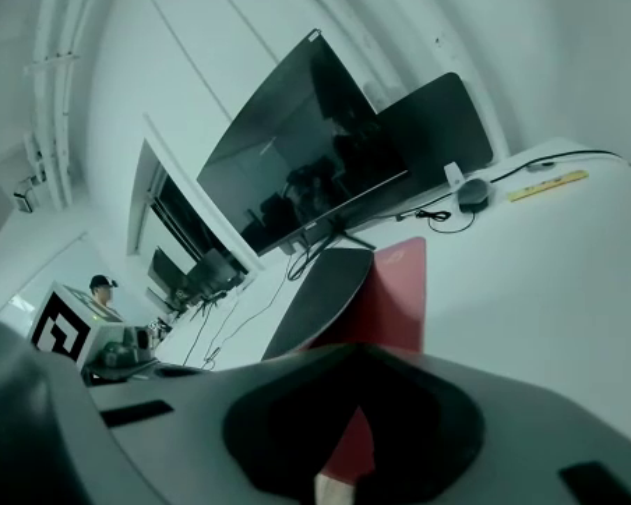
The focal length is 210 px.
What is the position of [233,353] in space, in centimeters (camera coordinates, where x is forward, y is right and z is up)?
(56.5, -23.5, -28.0)

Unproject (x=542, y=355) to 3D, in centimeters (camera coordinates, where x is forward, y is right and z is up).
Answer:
(11.1, 19.5, -9.8)

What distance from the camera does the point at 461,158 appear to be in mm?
410

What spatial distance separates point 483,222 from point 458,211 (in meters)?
0.084

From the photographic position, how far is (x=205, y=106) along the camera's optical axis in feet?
2.553

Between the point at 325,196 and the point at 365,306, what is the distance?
301 millimetres

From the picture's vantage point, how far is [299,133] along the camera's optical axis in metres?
0.452

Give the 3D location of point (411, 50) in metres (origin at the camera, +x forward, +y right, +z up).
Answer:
(0.388, 0.228, 0.548)

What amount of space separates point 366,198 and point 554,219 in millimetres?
379

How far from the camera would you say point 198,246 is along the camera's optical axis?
1835mm

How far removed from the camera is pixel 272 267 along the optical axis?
1.023 metres

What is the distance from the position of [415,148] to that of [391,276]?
341 millimetres

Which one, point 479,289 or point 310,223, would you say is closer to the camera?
point 479,289

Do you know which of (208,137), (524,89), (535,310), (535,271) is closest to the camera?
(535,310)

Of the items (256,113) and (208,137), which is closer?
(256,113)

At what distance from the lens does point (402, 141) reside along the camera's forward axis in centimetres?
45.7

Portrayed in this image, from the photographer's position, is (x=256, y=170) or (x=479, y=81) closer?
(x=479, y=81)

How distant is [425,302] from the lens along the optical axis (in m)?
0.264

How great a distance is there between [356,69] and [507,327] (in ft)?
2.054

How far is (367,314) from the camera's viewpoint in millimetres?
329

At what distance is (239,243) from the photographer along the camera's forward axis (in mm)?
1181

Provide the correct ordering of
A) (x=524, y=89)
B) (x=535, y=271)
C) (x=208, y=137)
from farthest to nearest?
(x=208, y=137), (x=524, y=89), (x=535, y=271)

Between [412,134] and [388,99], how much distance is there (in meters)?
0.120
